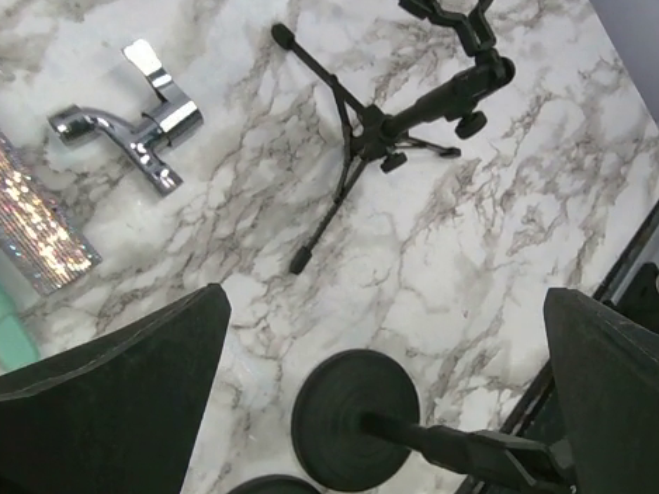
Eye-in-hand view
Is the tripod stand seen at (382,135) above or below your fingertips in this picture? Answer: above
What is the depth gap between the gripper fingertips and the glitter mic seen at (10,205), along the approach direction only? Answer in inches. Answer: approximately 5.0 inches
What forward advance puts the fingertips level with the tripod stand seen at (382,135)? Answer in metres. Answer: approximately 0.237 metres
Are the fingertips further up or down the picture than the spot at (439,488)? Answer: up
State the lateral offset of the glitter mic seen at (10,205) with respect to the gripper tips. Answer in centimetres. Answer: left by 22.0 centimetres
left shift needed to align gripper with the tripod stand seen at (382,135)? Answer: yes
